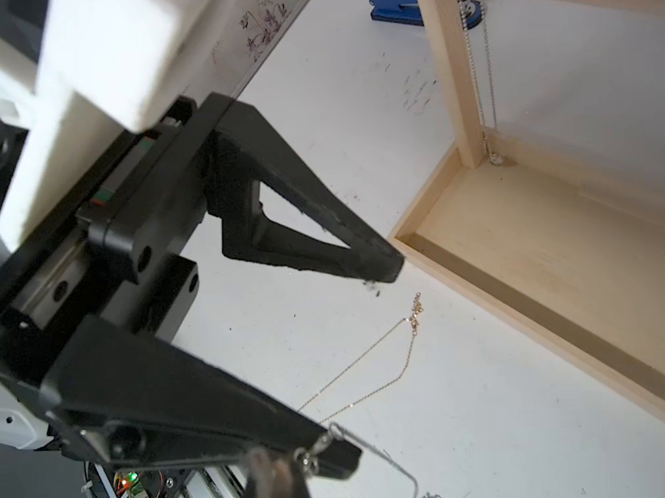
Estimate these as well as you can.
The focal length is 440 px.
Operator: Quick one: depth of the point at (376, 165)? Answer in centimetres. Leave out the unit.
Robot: 56.2
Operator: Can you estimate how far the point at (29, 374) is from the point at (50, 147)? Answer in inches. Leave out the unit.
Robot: 2.3
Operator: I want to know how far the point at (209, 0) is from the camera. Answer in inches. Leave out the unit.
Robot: 2.8
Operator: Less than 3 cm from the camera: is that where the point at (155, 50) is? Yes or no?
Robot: no
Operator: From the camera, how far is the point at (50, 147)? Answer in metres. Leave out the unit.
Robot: 0.082
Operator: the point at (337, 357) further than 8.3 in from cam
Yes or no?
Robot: yes
